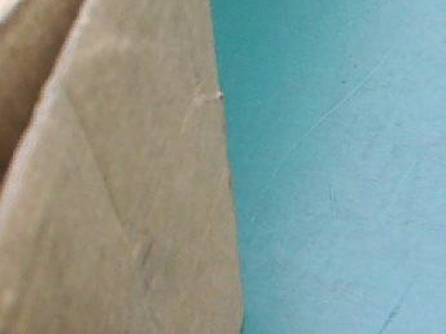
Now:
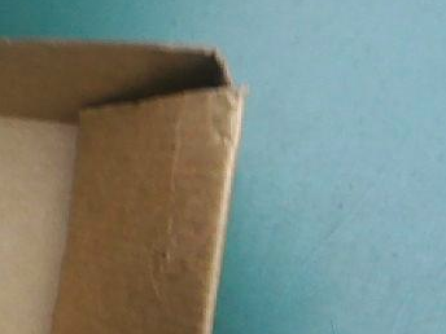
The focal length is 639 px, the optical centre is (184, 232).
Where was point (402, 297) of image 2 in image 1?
[405, 163]
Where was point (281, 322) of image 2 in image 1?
[275, 185]
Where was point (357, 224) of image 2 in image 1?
[358, 97]
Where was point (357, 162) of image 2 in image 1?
[361, 45]
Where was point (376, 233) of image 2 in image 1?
[378, 105]
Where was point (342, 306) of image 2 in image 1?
[340, 171]
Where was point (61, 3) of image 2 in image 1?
out of view
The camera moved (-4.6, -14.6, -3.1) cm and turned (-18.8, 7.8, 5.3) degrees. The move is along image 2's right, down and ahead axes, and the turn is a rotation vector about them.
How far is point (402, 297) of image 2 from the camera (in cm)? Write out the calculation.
Match in image 1: (405, 163)
Lens distortion: small
With the camera's turn undone = (405, 163) rotated by (18.8, -7.8, -5.3) degrees = (310, -76)
Shift in y = -76 − 297 = -373 px
Pixels from centre = -76 − 232 = -308 px
Depth = (focal length × move down − pixels from centre × move ahead) / shift = (639 × (-14.6) − (-308) × (-3.1)) / (-373) = (-9329.4 − 954.8) / (-373) = -10284.2 / (-373) = 27.6 cm
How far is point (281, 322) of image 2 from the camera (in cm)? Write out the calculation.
Match in image 1: (275, 185)
Lens distortion: small
With the camera's turn undone = (275, 185) rotated by (18.8, -7.8, -5.3) degrees = (175, -43)
Shift in y = -43 − 322 = -365 px
Pixels from centre = -43 − 232 = -275 px
Depth = (focal length × move down − pixels from centre × move ahead) / shift = (639 × (-14.6) − (-275) × (-3.1)) / (-365) = (-9329.4 − 852.5) / (-365) = -10181.9 / (-365) = 27.9 cm
